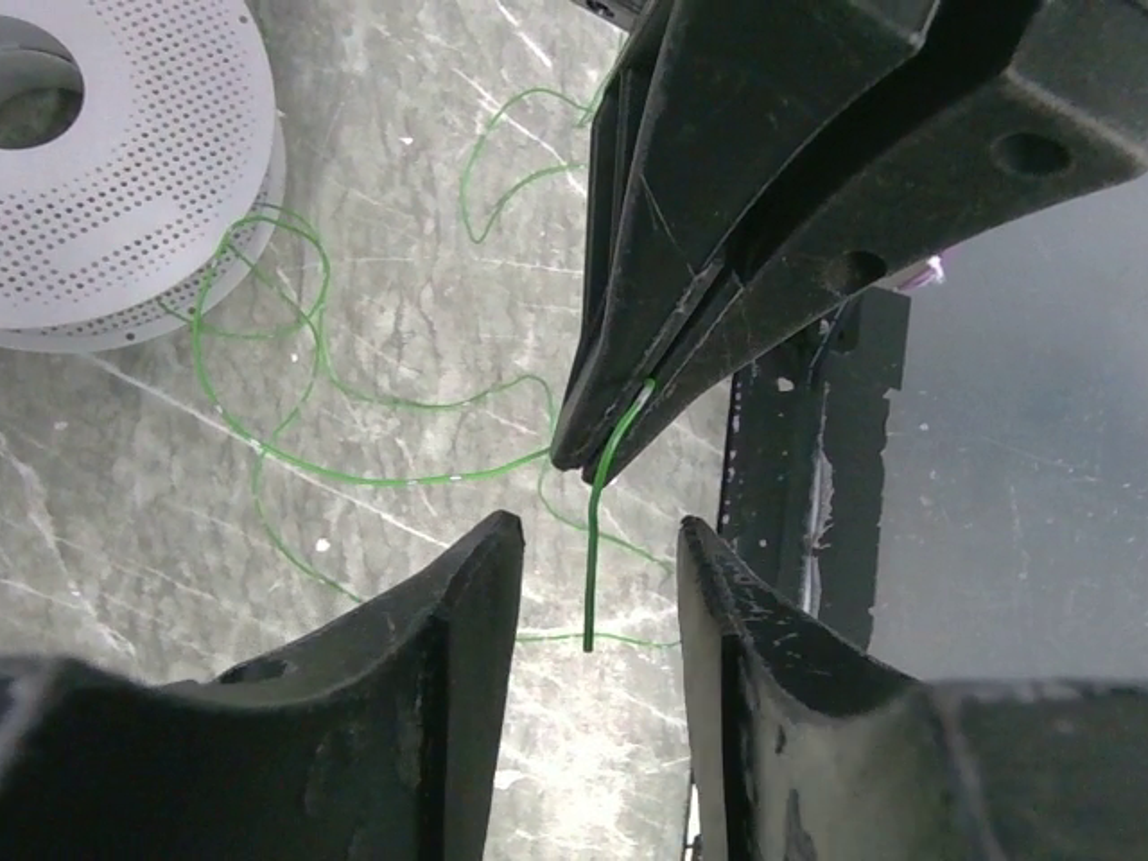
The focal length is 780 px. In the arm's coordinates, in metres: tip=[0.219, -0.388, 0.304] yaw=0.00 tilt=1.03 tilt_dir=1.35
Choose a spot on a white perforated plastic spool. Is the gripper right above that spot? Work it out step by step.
White perforated plastic spool: pixel (31, 237)
Where the gripper would land: (440, 520)
Gap right in the image ≈ -0.172 m
Gap up in the image ≈ 0.111 m
Image right, in the arm's axes = (cos(yaw), sin(yaw)) = (cos(0.00), sin(0.00)) = (1.000, 0.000)
Image up, in the arm's axes = (-sin(yaw), cos(yaw)) = (0.000, 1.000)
Move = gap right · image right + gap up · image up = -0.172 · (1.000, 0.000) + 0.111 · (0.000, 1.000) = (-0.172, 0.111) m
Goal = tip + move = (0.219, -0.388) + (-0.172, 0.111) = (0.047, -0.277) m
Length of the move = √((-0.172)² + 0.111²) = 0.205 m
Lined up (within 0.02 m)? 0.205 ≥ 0.02, so no
